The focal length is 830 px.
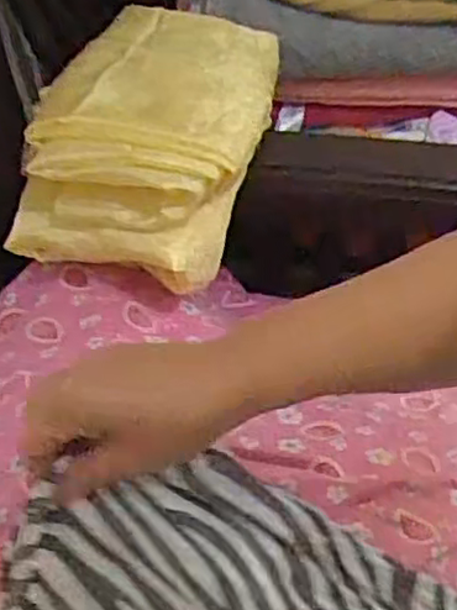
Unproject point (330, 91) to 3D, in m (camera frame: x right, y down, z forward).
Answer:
(0.097, -0.201, 0.796)

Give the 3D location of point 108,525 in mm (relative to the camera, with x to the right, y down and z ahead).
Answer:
(-61, 113, 424)

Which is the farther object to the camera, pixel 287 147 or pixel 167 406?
pixel 287 147

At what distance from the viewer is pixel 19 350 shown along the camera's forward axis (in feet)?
2.095

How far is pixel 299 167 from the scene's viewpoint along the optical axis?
65.2 centimetres

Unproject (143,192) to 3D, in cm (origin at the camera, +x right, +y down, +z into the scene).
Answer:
(-5.8, -7.8, 58.8)

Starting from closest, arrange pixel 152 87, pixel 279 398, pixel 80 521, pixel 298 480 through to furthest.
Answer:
pixel 279 398, pixel 80 521, pixel 298 480, pixel 152 87

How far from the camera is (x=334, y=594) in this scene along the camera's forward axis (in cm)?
44.0

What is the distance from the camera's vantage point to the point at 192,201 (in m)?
0.587

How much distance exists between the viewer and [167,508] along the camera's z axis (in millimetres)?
440

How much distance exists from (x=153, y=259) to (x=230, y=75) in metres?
0.172

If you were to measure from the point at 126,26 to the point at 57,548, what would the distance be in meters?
0.461

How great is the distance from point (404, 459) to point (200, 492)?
17.3 cm

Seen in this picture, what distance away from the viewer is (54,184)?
604 millimetres

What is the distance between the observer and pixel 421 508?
0.521 metres

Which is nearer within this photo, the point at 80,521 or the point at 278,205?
the point at 80,521

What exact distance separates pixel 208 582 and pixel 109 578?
51 mm

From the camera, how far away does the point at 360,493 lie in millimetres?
521

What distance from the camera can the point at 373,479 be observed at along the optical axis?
532 mm

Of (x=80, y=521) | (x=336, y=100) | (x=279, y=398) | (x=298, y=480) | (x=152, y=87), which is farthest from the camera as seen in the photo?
(x=336, y=100)

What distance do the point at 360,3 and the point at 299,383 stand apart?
1.562 ft

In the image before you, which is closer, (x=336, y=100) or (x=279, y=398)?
(x=279, y=398)

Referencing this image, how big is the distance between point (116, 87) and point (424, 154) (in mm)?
247
